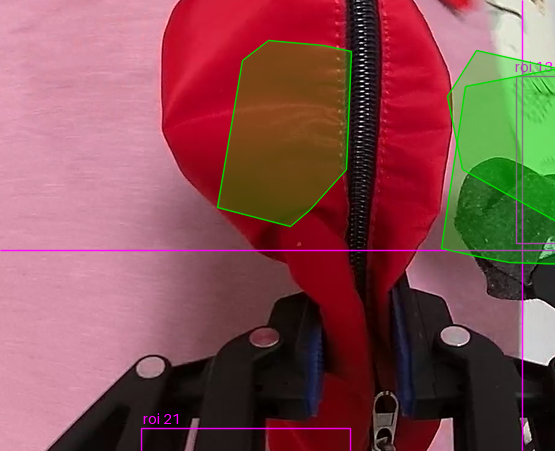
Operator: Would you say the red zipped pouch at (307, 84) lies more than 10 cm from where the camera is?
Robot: Nope
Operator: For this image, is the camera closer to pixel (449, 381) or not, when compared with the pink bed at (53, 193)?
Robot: Yep
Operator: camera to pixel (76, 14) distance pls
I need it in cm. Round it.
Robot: 15 cm
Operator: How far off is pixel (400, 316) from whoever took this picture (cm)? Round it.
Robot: 9 cm
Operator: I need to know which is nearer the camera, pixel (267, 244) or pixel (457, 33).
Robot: Pixel (267, 244)
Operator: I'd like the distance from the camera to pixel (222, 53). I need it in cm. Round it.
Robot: 8 cm
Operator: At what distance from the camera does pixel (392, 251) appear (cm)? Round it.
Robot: 10 cm
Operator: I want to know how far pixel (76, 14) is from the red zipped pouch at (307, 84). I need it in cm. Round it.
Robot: 15 cm
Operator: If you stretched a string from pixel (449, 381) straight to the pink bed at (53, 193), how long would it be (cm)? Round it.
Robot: 18 cm
